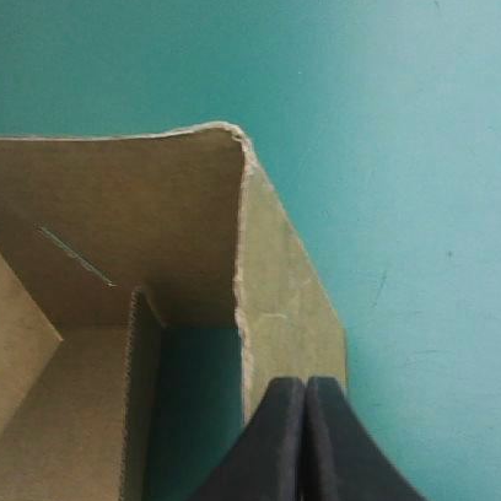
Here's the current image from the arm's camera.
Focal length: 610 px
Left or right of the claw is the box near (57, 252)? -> left
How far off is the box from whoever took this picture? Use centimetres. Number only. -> 27.4
